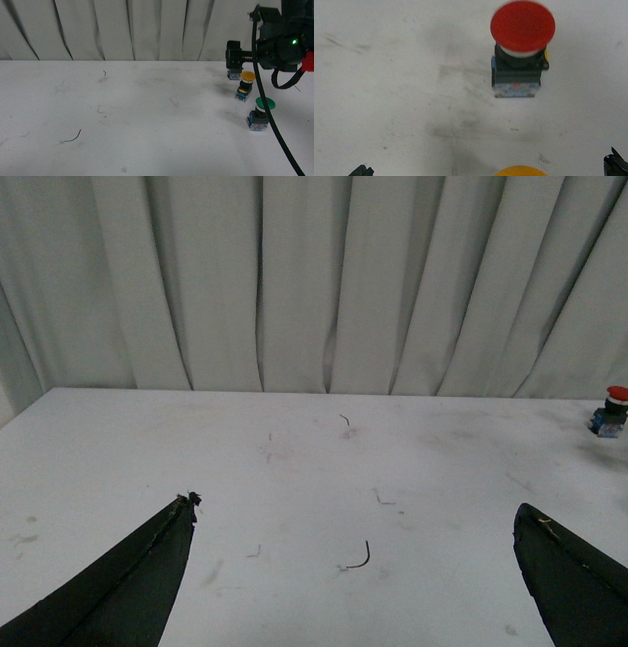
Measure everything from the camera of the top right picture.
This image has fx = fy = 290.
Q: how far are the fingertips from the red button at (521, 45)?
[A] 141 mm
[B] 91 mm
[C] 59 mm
[B]
